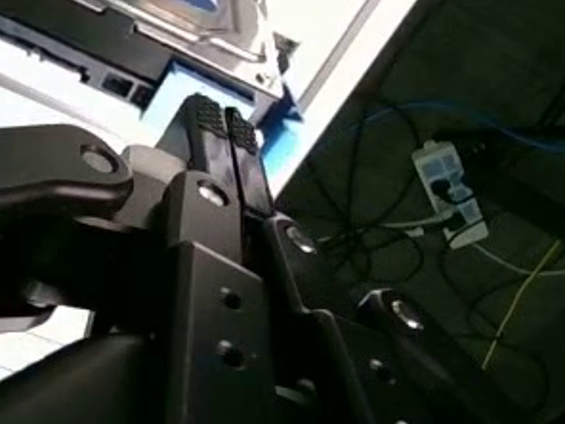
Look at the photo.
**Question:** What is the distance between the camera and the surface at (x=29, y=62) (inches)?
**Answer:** 14.2

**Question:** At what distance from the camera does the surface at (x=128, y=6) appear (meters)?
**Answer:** 0.197

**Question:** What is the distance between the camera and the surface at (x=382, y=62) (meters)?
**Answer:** 1.296

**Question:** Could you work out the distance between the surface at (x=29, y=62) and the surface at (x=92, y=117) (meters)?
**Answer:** 0.043

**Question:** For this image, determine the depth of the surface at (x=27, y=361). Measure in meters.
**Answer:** 0.482

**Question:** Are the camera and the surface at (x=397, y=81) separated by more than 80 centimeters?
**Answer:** yes

